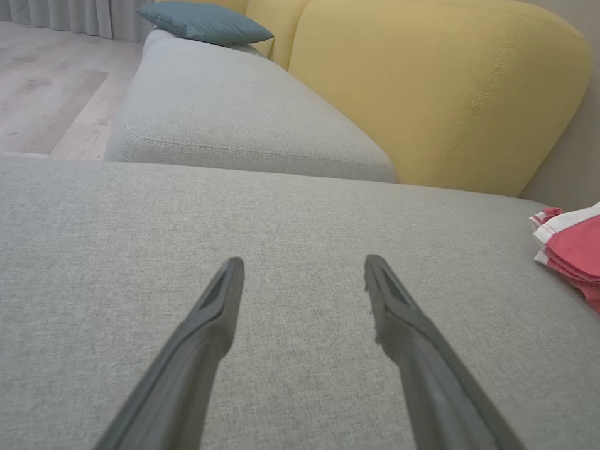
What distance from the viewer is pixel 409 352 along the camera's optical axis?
71 millimetres

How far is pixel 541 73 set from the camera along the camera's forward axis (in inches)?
21.94

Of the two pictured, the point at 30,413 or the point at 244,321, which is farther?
the point at 244,321

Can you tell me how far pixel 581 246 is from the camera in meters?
0.294

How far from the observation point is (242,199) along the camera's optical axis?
0.996ft

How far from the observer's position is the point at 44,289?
0.169 m

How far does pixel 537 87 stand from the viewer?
1.870ft

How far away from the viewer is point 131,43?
2966 millimetres

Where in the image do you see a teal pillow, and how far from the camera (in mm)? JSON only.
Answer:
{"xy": [204, 21], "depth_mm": 1386}

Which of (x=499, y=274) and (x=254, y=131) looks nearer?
(x=499, y=274)

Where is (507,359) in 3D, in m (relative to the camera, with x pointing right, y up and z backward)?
(0.144, -0.093, -0.203)

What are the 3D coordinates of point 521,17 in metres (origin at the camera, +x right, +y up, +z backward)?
(0.392, 0.367, -0.534)

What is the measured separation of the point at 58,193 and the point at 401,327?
289 mm

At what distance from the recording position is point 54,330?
15.1 cm

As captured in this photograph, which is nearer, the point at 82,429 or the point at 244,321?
the point at 82,429

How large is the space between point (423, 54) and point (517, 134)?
264 millimetres

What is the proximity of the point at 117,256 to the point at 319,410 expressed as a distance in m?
0.158

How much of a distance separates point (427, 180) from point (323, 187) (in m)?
0.388
